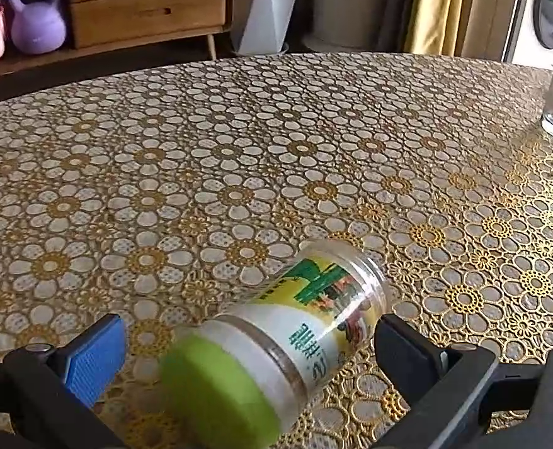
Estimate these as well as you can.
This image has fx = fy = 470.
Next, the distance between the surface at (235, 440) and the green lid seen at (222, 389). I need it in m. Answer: 0.020 m
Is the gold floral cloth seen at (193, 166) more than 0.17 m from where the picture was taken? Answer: yes
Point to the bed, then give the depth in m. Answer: not in the image
